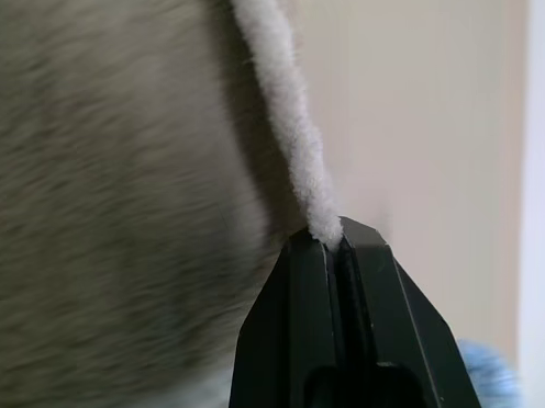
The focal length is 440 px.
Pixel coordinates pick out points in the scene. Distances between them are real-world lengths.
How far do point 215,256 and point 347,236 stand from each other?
0.026 meters

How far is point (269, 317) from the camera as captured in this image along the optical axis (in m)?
0.066

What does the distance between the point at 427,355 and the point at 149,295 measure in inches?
1.82

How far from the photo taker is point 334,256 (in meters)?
0.076

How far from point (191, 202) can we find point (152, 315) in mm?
22

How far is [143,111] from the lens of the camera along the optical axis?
0.246 feet

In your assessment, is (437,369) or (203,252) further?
(203,252)

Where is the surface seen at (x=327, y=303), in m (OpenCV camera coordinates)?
(0.008, 0.015, 0.065)

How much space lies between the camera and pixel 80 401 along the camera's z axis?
0.229 feet

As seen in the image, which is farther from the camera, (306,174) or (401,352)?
(306,174)

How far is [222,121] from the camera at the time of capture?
3.19 inches

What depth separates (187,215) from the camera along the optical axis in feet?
0.271

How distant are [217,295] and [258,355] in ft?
0.084

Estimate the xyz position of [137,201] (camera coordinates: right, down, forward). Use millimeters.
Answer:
(-24, 0, 77)

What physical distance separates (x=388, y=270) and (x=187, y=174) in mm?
39

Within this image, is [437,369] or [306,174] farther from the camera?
[306,174]

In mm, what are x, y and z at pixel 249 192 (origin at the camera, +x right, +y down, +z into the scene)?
(-4, -2, 87)

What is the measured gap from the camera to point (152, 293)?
7.6cm

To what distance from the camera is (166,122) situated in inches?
3.02

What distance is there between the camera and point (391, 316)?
6.2cm
